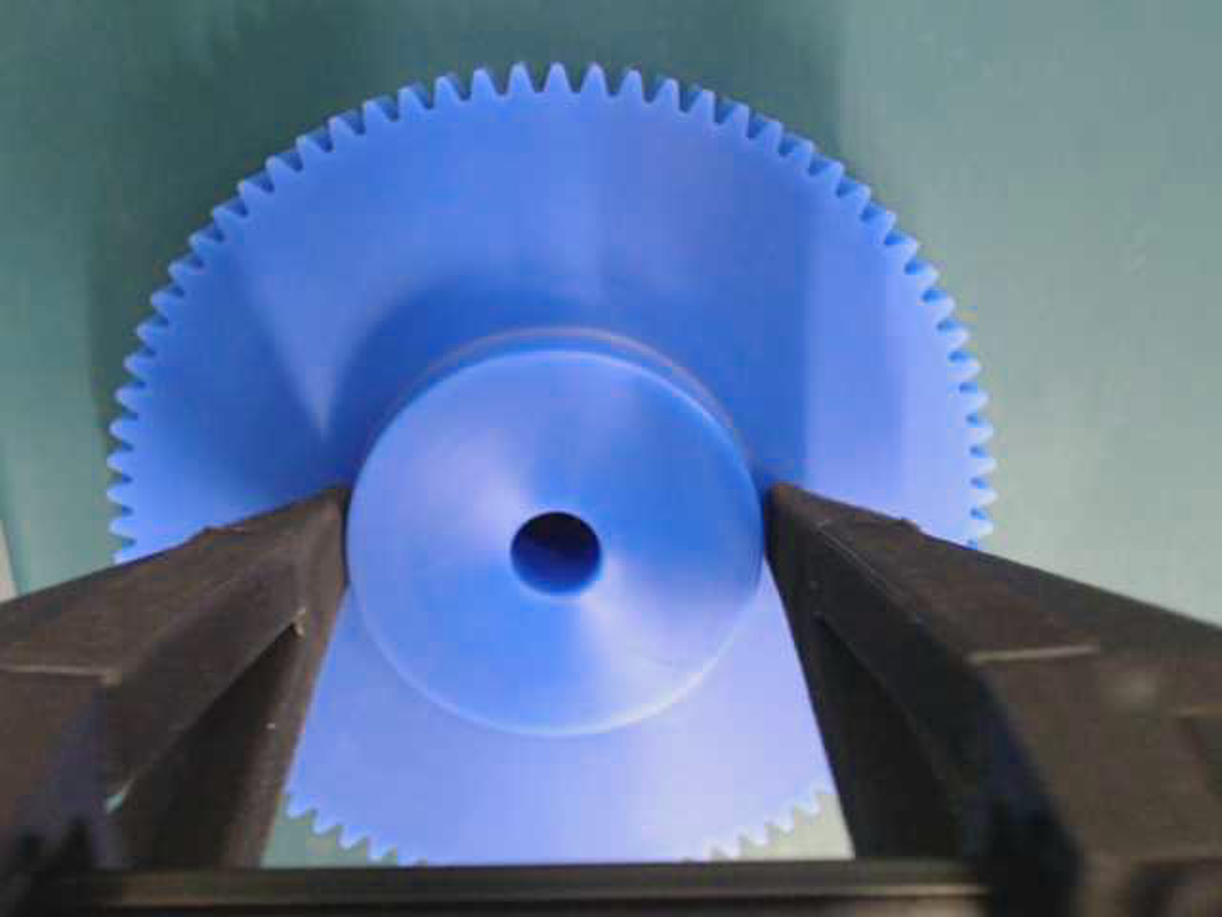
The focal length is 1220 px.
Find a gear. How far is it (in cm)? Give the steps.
Pixel: (558, 316)
Edge pixels: (330, 120), (789, 806)
Size in pixels = sqrt((789 - 330)^2 + (806 - 120)^2) = 825 px
True size ≈ 11.2 cm
Depth = focal length * true size / size in pixels = 1220 * 11.2 / 825 = 16.6 cm
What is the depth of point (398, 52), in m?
0.163
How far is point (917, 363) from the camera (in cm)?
16.0
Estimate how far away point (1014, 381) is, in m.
0.181
